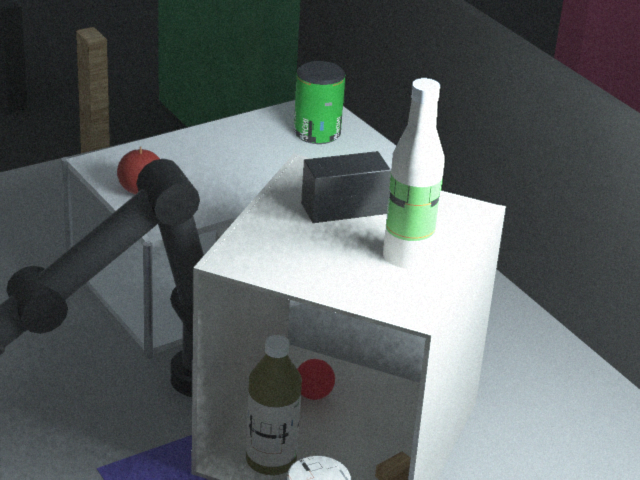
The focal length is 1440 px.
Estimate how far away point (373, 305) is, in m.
1.66
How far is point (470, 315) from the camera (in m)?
1.82
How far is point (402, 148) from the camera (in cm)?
165.4
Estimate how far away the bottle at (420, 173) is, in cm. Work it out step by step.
Physical size ≈ 5.8 cm
Endpoints: (391, 171), (441, 176)
Apparent size = √((441 − 391)² + (176 − 171)²) = 50 px
Depth = focal length × physical size ÷ apparent size = 1440 × 5.8 ÷ 50 = 167.0 cm
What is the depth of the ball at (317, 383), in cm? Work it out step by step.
Physical size ≈ 5.3 cm
Endpoints: (314, 359), (320, 398)
Apparent size = √((320 − 314)² + (398 − 359)²) = 39 px
Depth = focal length × physical size ÷ apparent size = 1440 × 5.3 ÷ 39 = 195.7 cm
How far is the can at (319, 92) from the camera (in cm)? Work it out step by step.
Physical size ≈ 12.5 cm
Endpoints: (317, 143), (321, 61)
Apparent size = √((321 − 317)² + (143 − 61)²) = 82 px
Depth = focal length × physical size ÷ apparent size = 1440 × 12.5 ÷ 82 = 219.5 cm
